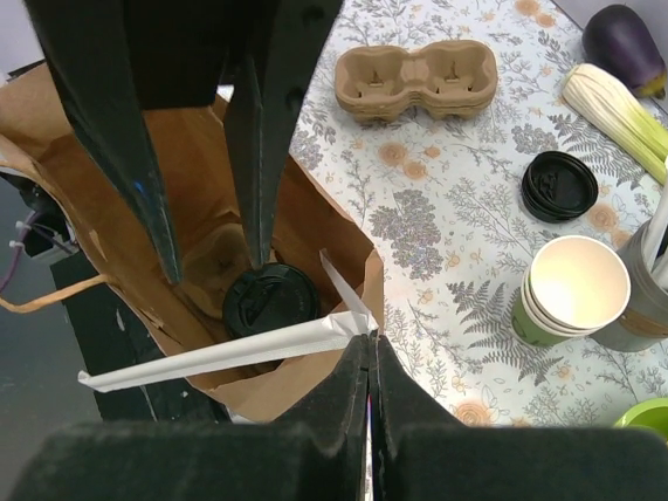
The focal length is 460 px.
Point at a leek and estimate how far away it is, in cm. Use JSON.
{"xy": [631, 117], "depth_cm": 60.6}
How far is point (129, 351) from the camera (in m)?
0.55
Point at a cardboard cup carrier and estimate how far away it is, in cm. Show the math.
Position in the image: (414, 80)
Endpoints: (335, 84), (497, 77)
Apparent span = √((497 - 335)² + (84 - 77)²) = 162 px
Real span ≈ 21.4 cm
Depth = focal length · real span / apparent span = 460 · 21.4 / 162 = 60.8 cm
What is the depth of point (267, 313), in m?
0.41
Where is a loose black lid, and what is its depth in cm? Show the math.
Position in the image: (559, 185)
Endpoints: (529, 164), (585, 212)
Apparent span = √((585 - 529)² + (212 - 164)²) = 74 px
Real span ≈ 9.1 cm
Depth = focal length · real span / apparent span = 460 · 9.1 / 74 = 56.6 cm
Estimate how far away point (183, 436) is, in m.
0.03
